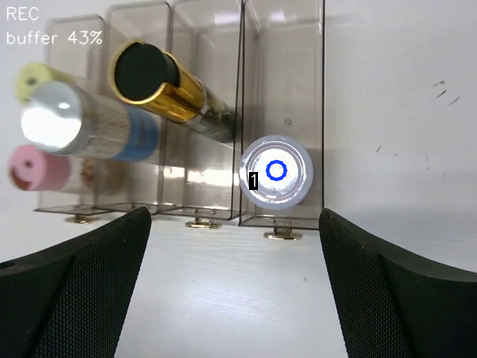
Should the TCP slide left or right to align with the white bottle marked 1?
right
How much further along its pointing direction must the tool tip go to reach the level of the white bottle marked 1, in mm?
74 mm
